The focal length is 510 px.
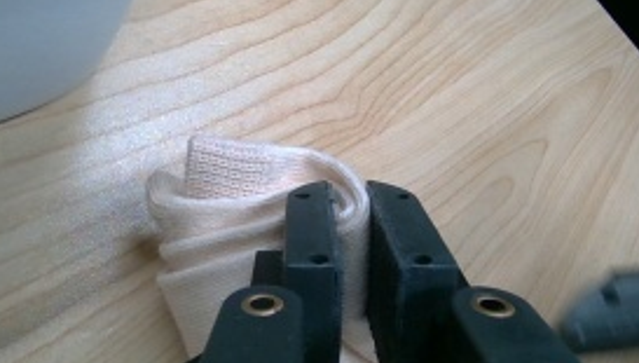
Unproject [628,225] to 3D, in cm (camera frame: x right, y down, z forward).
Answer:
(15.4, 2.2, 25.9)

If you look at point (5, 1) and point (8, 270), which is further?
point (8, 270)

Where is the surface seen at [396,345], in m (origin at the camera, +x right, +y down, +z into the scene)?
(0.011, 0.023, 0.071)

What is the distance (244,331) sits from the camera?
5.8 centimetres

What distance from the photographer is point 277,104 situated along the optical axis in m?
0.163

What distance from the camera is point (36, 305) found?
0.322ft

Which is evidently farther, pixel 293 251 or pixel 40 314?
pixel 40 314

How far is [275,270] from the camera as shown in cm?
8.3

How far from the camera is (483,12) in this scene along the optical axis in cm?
28.4

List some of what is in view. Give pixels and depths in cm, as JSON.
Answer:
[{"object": "cloth", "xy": [223, 186], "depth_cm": 9.2}]

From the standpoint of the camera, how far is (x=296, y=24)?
18.7cm

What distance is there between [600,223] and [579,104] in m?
0.084

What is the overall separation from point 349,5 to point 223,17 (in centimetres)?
6.6

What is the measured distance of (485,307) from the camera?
0.063 metres

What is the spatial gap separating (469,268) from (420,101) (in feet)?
0.230

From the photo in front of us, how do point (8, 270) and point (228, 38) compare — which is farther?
point (228, 38)

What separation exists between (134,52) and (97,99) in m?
0.021

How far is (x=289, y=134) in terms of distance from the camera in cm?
15.9
